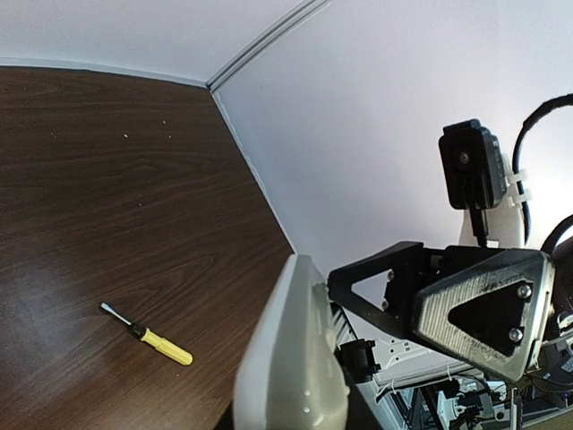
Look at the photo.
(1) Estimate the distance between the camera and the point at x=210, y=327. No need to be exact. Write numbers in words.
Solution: forty-five centimetres
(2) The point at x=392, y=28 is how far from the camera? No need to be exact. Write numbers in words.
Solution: fifty-eight centimetres
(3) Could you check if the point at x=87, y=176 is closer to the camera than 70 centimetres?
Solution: yes
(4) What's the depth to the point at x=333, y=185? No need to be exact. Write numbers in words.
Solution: seventy-three centimetres
